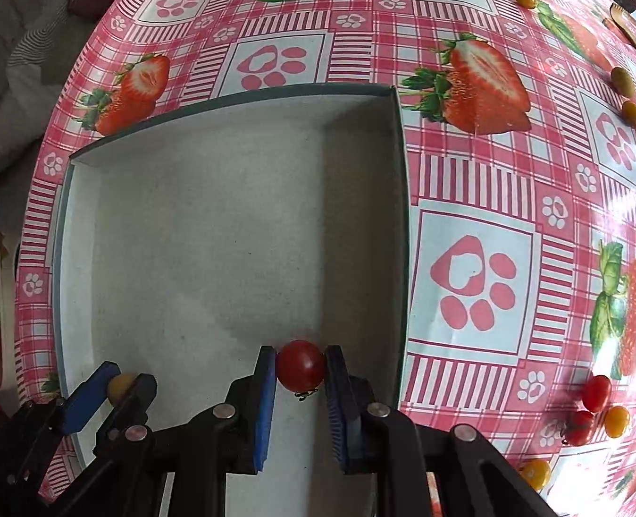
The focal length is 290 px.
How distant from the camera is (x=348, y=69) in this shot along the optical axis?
149 millimetres

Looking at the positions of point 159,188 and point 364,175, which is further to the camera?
point 159,188

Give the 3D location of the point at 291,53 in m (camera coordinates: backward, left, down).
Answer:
(-0.158, 0.015, -0.137)

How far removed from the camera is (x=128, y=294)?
0.156 metres

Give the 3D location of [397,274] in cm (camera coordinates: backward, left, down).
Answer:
(-12.2, -3.4, 0.7)

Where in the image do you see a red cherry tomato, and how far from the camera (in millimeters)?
(301, 367), 111 millimeters

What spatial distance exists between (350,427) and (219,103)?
0.478 feet

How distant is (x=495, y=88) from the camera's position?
130 mm

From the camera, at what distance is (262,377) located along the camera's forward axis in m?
0.092

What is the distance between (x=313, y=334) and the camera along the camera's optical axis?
134 mm

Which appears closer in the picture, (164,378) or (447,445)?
(447,445)

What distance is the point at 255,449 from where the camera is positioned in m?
0.065

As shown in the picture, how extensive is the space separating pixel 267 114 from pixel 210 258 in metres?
0.080

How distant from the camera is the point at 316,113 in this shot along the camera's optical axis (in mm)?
128

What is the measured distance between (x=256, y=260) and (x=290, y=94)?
82mm

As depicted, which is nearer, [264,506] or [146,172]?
[264,506]

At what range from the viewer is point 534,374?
113 mm
